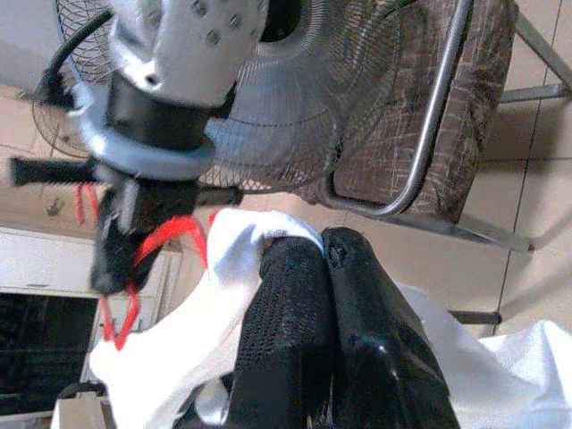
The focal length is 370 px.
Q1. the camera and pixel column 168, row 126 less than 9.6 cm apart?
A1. No.

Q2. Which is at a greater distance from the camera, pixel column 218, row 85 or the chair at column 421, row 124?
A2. The chair at column 421, row 124.

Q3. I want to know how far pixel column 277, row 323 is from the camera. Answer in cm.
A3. 6.1 cm.

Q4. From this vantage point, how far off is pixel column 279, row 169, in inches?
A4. 21.0 in.

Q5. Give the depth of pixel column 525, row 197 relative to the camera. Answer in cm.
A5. 81.4 cm.

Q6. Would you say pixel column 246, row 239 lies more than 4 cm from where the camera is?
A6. Yes.

